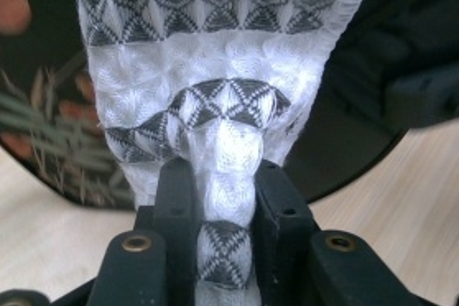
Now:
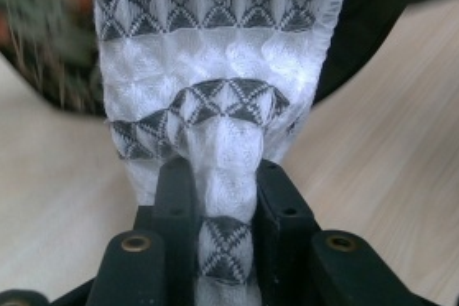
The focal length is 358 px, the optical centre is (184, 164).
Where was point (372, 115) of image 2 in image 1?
[383, 181]
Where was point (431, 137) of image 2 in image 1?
[444, 200]
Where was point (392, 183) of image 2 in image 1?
[407, 254]
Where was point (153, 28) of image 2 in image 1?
moved
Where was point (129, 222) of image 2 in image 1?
out of view
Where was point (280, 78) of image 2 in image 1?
moved
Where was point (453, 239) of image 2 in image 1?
out of view
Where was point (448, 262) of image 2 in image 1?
out of view
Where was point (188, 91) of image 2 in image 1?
moved
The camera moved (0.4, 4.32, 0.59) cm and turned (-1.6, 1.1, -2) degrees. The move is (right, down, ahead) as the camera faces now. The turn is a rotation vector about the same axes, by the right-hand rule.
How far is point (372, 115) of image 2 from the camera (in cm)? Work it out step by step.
Same point in image 1: (383, 181)
Lens distortion: small
Corrected for the turn = (383, 181) rotated by (1.6, -1.1, 2) degrees = (373, 178)
Disparity in y = 178 - 115 = 63 px
Pixels from centre = 178 - 164 = 14 px
Depth = (focal length × move down - pixels from centre × move ahead) / disparity = (358 × 4.32 - 14 × 0.59) / 63 = (1546.56 - 8.26) / 63 = 1538.3 / 63 = 24.4 cm
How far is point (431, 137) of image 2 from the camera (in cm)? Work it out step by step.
Same point in image 1: (444, 200)
Lens distortion: small
Corrected for the turn = (444, 200) rotated by (1.6, -1.1, 2) degrees = (432, 198)
Disparity in y = 198 - 137 = 61 px
Pixels from centre = 198 - 164 = 34 px
Depth = (focal length × move down - pixels from centre × move ahead) / disparity = (358 × 4.32 - 34 × 0.59) / 61 = (1546.56 - 20.06) / 61 = 1526.5 / 61 = 25.0 cm
